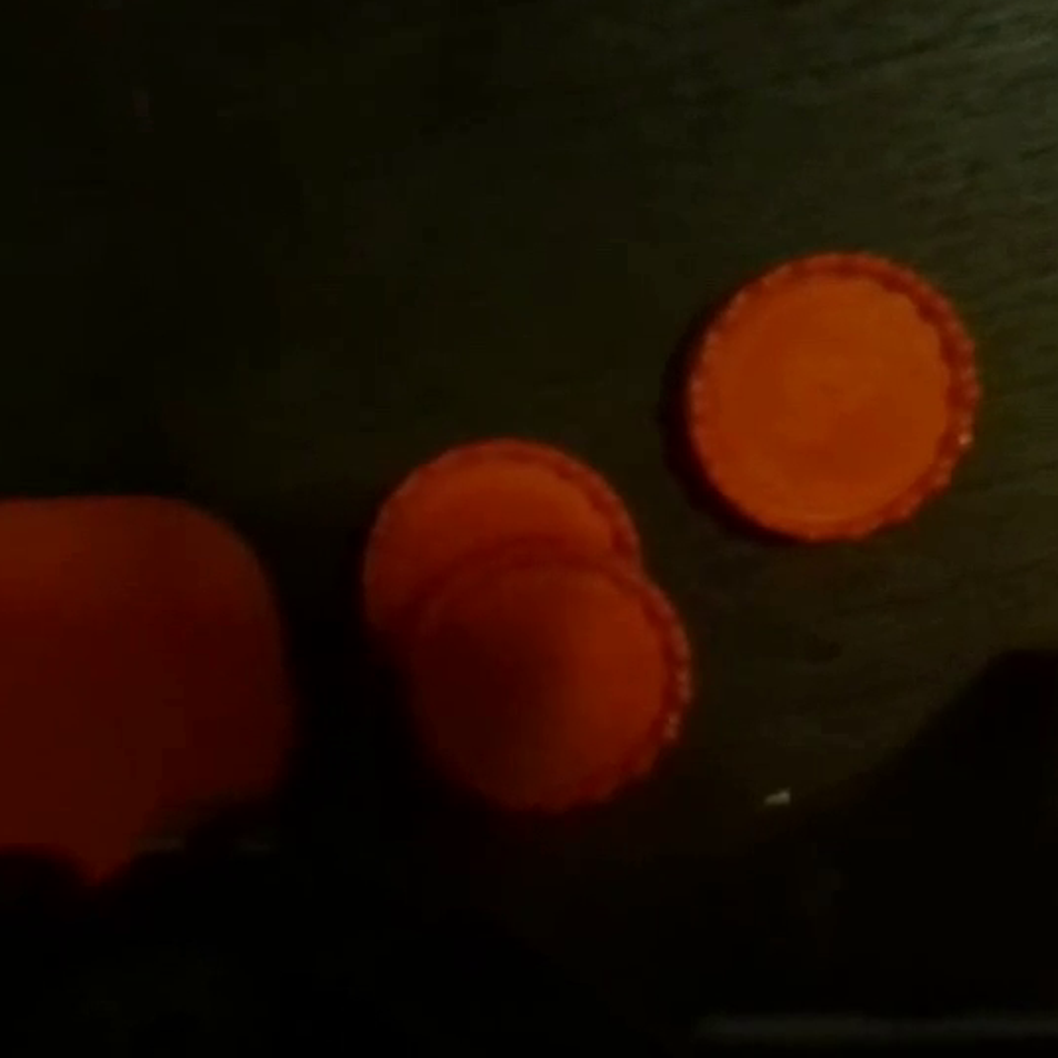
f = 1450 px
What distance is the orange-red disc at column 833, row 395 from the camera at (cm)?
15.6 centimeters

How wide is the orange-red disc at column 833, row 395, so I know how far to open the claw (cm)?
3.3 centimeters

